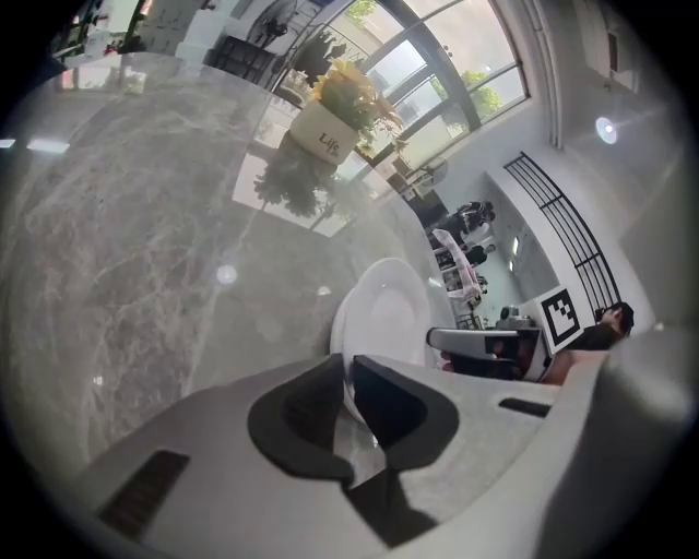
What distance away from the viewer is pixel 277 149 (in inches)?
7.77

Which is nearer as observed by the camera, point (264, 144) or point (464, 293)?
point (264, 144)

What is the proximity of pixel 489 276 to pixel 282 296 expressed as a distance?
6.545 metres

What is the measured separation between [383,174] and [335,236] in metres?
3.594

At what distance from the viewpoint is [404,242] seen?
36.7 cm

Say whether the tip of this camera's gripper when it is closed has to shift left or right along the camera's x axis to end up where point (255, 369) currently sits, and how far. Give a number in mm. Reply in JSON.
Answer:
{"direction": "left", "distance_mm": 68}

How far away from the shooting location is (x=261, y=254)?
0.415ft

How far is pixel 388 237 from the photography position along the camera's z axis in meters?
0.312

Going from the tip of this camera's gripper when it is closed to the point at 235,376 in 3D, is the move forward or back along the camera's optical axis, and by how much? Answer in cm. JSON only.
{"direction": "back", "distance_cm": 3.0}

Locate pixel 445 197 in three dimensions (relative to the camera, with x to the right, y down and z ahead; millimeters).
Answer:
(2639, -2032, 3748)

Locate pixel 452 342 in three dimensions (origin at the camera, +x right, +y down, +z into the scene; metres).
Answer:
(0.123, 0.080, 0.161)

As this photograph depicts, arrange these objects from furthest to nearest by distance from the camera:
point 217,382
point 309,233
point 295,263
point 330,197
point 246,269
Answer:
point 330,197 → point 309,233 → point 295,263 → point 246,269 → point 217,382

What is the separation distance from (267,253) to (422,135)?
4286mm

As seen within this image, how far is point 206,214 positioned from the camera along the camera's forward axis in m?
0.104

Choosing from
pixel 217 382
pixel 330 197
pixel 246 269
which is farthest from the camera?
pixel 330 197

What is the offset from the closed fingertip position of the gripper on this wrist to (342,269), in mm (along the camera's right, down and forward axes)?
(-12, -58, 75)

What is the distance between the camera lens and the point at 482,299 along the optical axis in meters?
4.571

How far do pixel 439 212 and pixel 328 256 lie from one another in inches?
170.93

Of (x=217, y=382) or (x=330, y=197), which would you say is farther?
(x=330, y=197)

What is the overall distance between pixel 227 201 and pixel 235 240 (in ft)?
0.138

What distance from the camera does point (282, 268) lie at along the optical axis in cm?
13.5

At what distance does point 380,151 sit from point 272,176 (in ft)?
13.050

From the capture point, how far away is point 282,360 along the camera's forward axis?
104 mm

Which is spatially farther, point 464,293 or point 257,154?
point 464,293

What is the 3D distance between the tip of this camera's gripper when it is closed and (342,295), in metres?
0.067

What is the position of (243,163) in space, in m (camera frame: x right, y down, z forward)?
(-0.116, -0.124, 0.146)

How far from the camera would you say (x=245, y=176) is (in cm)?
14.2
